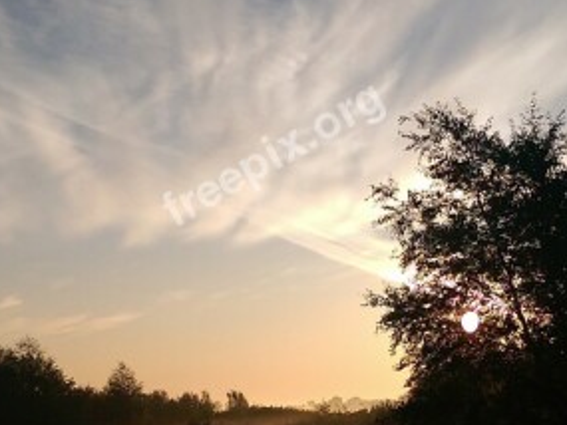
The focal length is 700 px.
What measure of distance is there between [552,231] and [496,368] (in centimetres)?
354

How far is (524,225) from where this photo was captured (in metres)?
16.3

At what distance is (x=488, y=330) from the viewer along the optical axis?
16.0 m

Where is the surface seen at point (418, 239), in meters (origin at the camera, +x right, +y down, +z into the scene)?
(3.37, 0.67, 17.05)

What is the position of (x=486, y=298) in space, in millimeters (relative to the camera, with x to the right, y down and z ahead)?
(4852, 2070, 16286)

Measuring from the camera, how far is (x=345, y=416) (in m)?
53.7

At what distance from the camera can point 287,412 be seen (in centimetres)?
7401

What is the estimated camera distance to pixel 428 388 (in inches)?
628

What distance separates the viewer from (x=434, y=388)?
15.9m

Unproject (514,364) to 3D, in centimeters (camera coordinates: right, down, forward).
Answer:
(530, 349, 1559)

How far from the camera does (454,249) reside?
54.3 ft

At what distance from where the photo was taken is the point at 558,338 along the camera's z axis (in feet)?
51.2

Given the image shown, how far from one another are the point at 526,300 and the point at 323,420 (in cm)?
3721

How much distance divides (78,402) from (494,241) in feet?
187

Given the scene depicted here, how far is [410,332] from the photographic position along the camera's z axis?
16.4 m

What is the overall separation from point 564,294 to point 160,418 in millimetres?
60488
